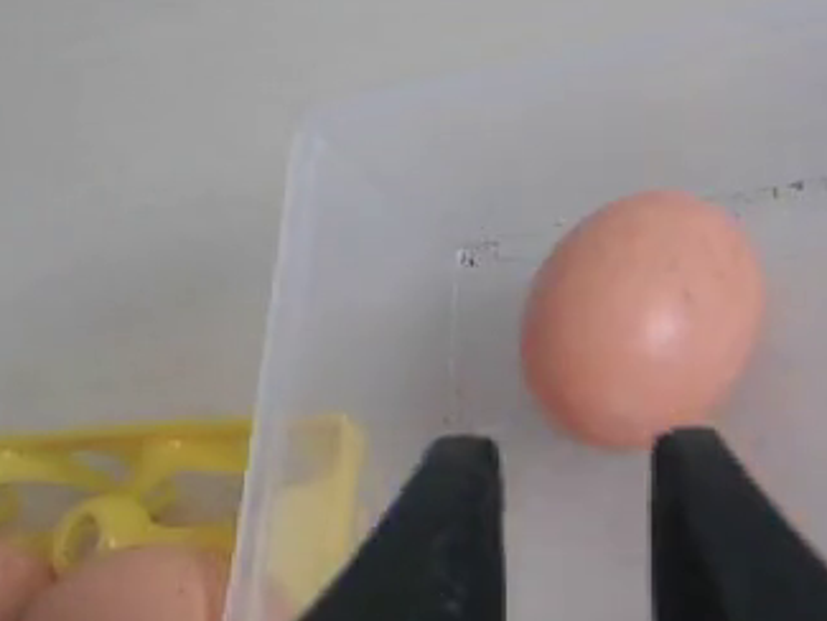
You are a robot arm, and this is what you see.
(1) What is the lateral distance, with direction, from the gripper tips to the lone egg near <639, 316>?
Solution: right by 1.4 cm
(2) How far does the hand need to go straight ahead to be even with the lone egg near <639, 316>?
[1] 5.0 cm
[2] 10.4 cm
Solution: [2] 10.4 cm
